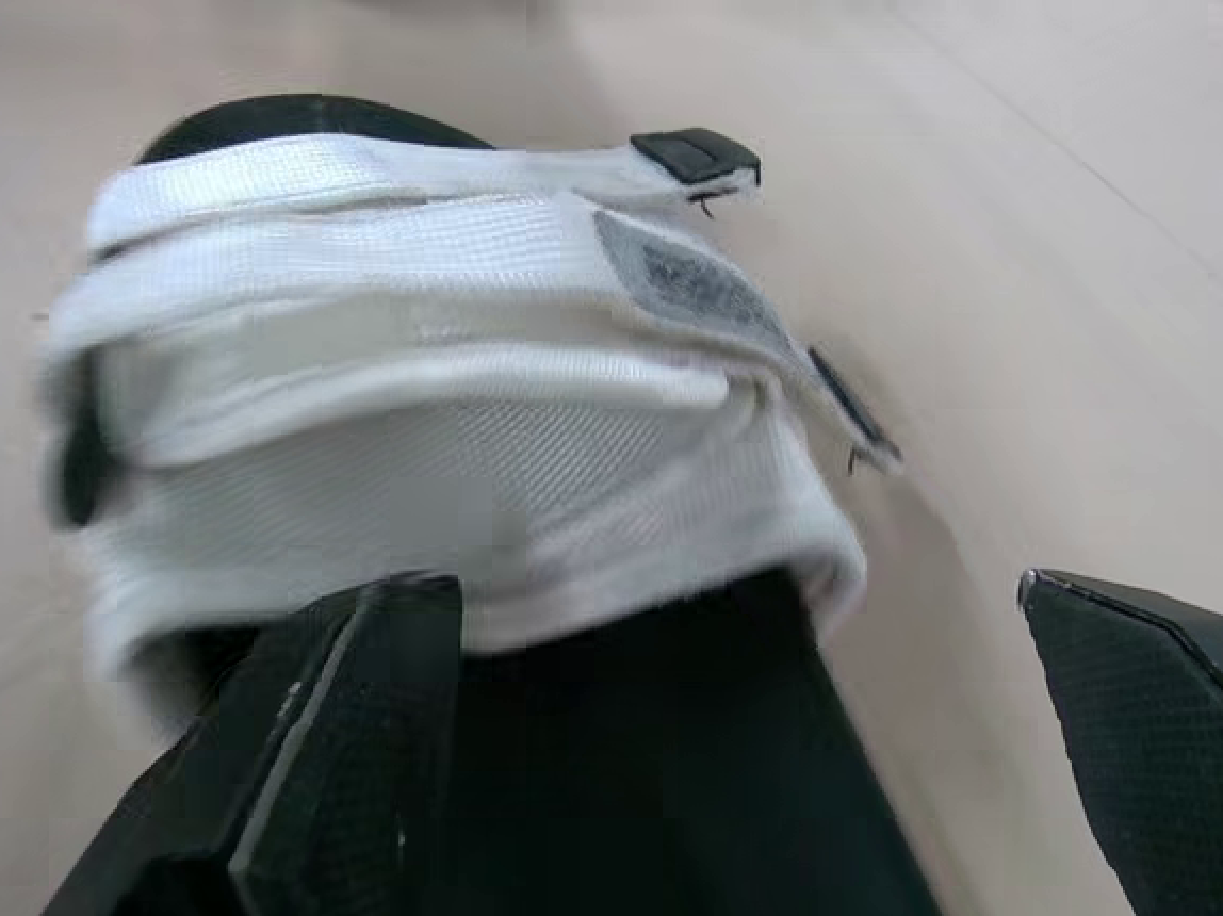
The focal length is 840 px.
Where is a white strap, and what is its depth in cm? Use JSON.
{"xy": [301, 171], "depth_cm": 10.9}
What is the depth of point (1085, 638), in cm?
8.8
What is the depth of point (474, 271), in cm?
9.8
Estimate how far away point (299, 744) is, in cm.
6.2
